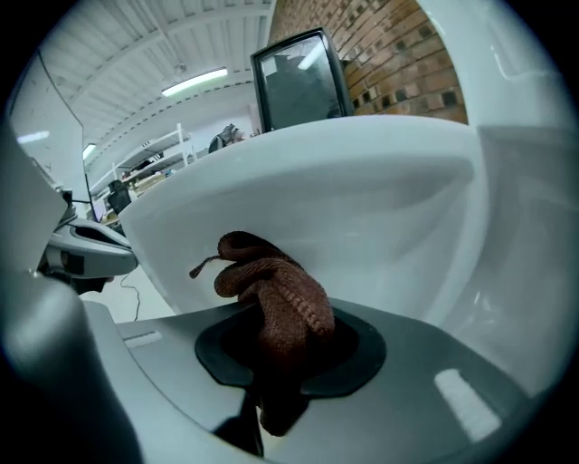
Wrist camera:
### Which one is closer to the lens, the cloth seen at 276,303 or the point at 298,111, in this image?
the cloth seen at 276,303

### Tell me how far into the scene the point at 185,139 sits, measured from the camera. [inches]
approximately 89.8in

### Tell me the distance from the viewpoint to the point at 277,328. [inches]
approximately 2.5in

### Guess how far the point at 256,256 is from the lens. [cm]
approximately 10.4cm

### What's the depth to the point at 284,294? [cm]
approximately 7.4cm

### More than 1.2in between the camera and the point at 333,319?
yes

